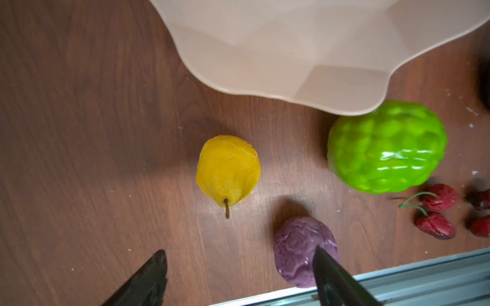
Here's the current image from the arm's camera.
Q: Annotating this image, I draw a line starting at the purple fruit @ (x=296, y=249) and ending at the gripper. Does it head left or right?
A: left
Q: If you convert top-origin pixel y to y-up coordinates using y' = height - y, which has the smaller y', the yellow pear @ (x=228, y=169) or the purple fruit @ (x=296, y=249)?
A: the purple fruit
